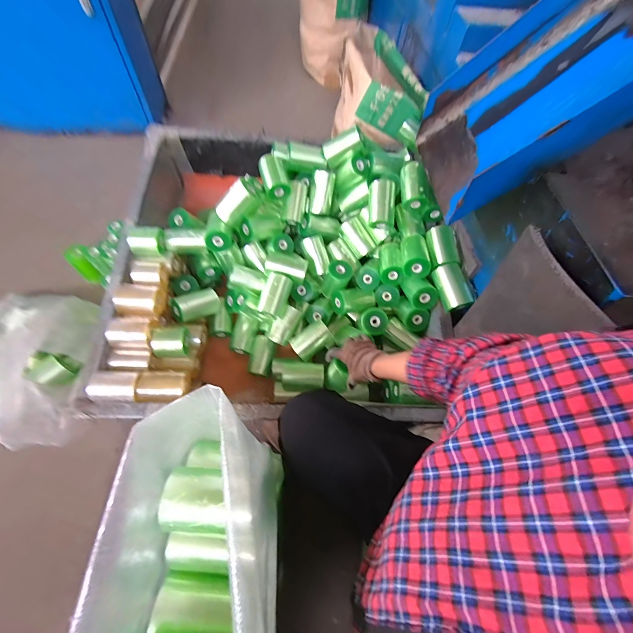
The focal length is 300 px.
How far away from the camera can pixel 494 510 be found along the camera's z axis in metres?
0.195

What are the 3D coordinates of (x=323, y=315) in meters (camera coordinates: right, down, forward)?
(0.021, -0.003, 0.847)

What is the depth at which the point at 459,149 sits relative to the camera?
710mm

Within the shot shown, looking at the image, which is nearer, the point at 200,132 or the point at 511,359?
the point at 511,359

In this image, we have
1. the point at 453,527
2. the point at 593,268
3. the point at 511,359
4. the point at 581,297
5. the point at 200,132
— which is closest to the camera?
the point at 453,527

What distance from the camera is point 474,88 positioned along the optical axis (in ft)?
2.261

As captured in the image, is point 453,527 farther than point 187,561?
No

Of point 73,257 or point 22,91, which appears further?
point 22,91

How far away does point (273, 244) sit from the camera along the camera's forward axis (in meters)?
0.880

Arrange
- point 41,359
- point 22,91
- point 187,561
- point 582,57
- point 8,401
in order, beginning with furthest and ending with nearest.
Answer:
point 22,91
point 41,359
point 8,401
point 582,57
point 187,561

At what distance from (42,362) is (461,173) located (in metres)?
1.083

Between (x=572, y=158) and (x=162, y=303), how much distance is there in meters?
0.871

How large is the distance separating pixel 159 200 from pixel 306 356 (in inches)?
25.25

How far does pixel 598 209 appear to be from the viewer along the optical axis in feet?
1.615

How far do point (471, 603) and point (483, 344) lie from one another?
9.84 inches

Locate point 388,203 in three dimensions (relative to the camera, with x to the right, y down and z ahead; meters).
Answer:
(0.187, -0.293, 0.792)

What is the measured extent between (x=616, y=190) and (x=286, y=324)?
0.693m

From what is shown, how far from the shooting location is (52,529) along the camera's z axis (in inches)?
28.23

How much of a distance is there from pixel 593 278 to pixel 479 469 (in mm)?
387

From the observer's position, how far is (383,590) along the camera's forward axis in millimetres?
231

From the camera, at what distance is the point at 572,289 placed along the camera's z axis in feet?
1.352

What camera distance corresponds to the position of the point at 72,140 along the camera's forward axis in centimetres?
136.3

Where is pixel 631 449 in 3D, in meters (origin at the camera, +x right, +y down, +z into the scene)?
(0.172, 0.072, 0.165)
